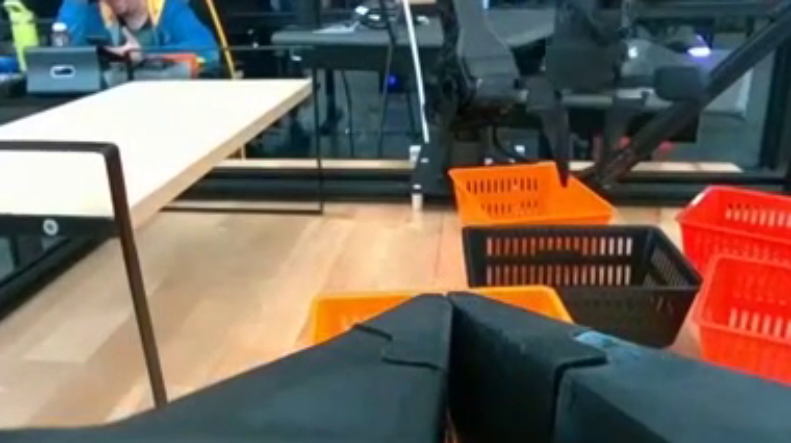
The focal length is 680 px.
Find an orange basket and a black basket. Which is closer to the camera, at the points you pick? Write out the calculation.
Orange basket: pixel (511, 194), depth ≈ 70.6 cm
Black basket: pixel (617, 269), depth ≈ 53.7 cm
Compare the depths: 53.7 < 70.6
Closer: black basket
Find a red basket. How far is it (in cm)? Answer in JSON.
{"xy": [787, 221], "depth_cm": 57.1}
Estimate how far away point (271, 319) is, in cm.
53.8
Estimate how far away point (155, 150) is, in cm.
44.1
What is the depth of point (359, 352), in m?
0.067
